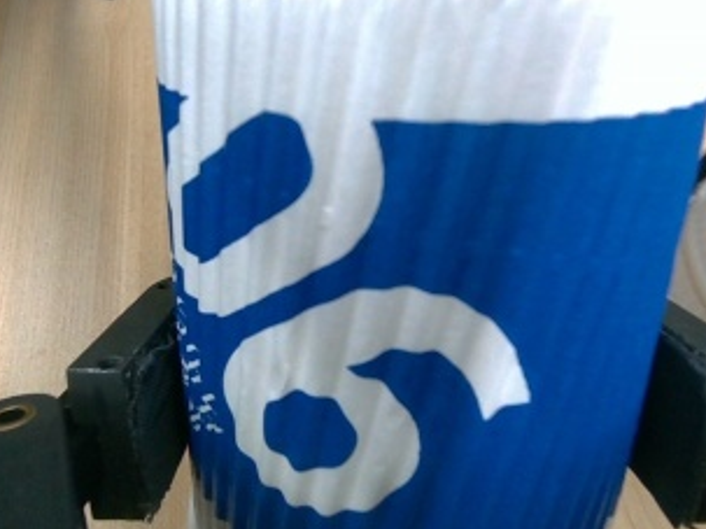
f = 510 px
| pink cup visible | N |
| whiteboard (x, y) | not visible |
| closer: the spot at pixel <12, 371> or the cup at <415, 278> | the cup at <415, 278> |
